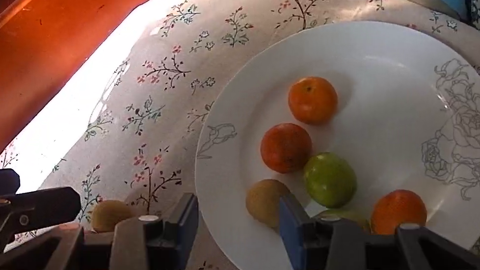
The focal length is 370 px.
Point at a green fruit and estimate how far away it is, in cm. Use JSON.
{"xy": [331, 181], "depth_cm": 19.1}
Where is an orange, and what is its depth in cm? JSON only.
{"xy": [312, 95], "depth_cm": 23.0}
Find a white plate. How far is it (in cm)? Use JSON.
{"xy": [418, 121], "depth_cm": 21.6}
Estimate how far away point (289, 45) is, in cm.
27.9
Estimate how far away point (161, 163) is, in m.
0.277
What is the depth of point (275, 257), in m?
0.196
